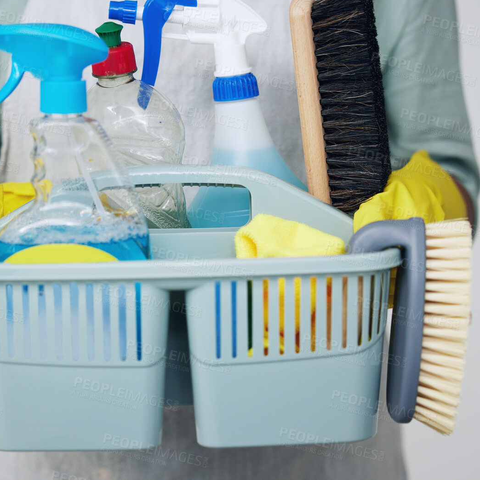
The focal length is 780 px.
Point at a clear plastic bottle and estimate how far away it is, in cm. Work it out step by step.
Pixel: (66, 159)
Endpoints: (40, 23), (85, 260)
Size in the image = √((85 − 40)² + (260 − 23)²) = 241 px
True size ≈ 14.7 cm
Depth = focal length × true size / size in the image = 780 × 14.7 / 241 = 47.6 cm
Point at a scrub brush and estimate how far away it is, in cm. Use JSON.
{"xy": [340, 95], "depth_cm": 57.3}
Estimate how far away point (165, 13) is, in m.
0.56
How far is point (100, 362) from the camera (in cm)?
45.5
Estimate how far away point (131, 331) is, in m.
0.45
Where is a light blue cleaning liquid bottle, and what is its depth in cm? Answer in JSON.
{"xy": [226, 88], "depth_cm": 56.9}
